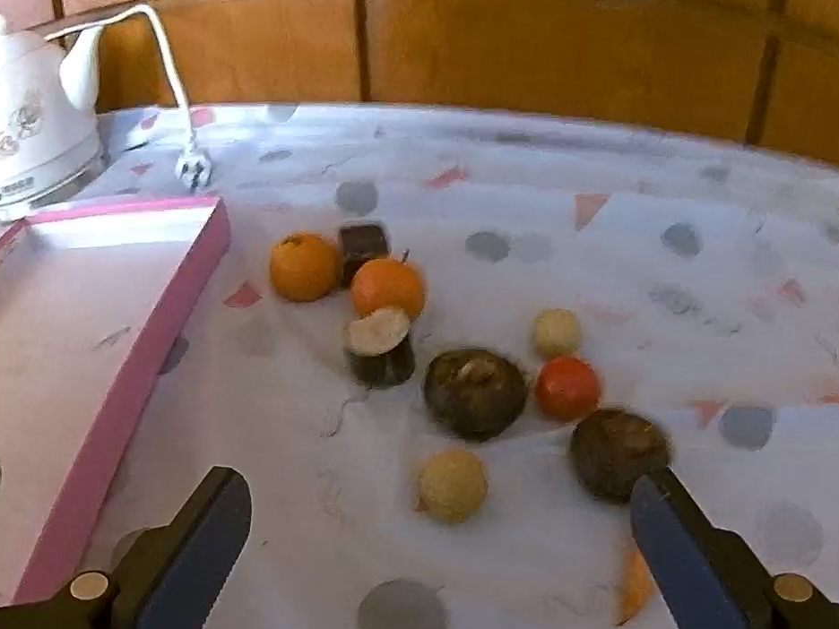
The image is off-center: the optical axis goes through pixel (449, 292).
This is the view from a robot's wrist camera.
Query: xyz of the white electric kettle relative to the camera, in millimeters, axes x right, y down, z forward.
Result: (-372, -163, 381)
